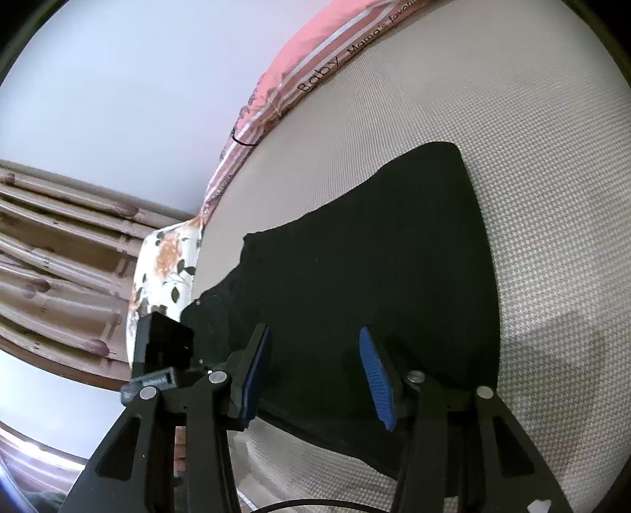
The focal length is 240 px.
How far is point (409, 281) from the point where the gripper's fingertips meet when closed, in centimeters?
6.8

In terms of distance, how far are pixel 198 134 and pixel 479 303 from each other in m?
0.85

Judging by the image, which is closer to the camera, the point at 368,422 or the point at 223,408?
the point at 223,408

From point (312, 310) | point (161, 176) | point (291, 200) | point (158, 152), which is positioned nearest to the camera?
point (312, 310)

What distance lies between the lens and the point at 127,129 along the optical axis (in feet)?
1.85

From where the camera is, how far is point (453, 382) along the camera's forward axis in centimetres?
10.5

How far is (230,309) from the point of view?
338 mm

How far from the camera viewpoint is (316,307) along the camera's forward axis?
0.20 metres

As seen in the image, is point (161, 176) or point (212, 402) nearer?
point (212, 402)

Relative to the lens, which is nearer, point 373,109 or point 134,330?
point 373,109

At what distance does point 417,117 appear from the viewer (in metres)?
0.17

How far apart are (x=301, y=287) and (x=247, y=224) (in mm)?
234

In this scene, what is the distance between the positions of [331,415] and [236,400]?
112 millimetres

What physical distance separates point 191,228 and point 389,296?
2.563 feet

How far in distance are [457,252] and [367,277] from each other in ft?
0.22

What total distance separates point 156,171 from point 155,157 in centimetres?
9.7

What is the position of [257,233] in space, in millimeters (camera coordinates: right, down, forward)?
(-72, -43, 302)

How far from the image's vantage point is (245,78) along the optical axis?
469 millimetres

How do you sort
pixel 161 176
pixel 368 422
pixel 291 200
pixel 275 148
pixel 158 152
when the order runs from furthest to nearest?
1. pixel 161 176
2. pixel 158 152
3. pixel 275 148
4. pixel 291 200
5. pixel 368 422

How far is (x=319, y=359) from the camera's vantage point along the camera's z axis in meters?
0.18

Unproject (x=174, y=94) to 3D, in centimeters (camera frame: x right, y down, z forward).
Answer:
(-40.3, -50.0, 48.2)

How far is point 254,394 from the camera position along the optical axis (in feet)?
0.26

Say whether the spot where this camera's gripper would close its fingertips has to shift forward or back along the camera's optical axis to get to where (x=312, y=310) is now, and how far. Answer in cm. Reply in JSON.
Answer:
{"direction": "forward", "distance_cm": 7.1}

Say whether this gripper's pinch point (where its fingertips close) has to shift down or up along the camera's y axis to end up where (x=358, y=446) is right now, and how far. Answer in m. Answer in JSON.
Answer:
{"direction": "down", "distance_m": 0.085}

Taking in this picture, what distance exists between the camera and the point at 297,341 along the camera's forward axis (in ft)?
0.67

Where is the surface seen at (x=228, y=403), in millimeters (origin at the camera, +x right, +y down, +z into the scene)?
(-29, 46, 70)

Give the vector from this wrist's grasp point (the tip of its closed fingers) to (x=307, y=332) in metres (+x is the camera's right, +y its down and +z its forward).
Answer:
(-0.007, 0.017, 0.068)
